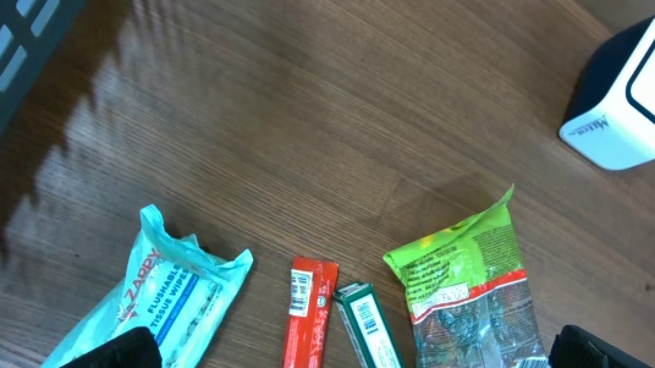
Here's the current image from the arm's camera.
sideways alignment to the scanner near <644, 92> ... 10.1 in right
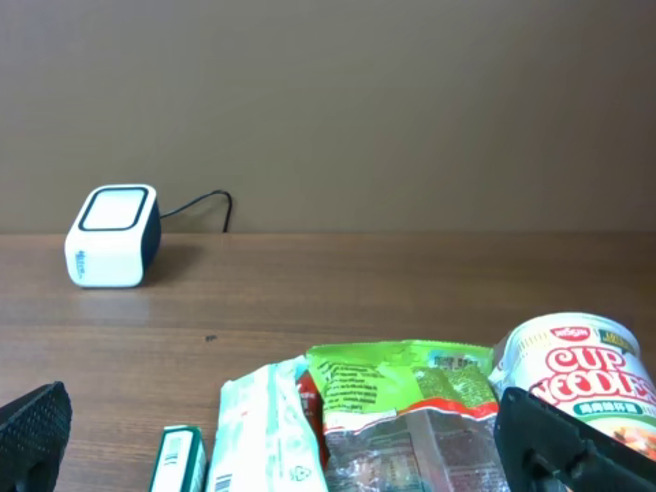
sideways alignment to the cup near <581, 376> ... 6.5 in right
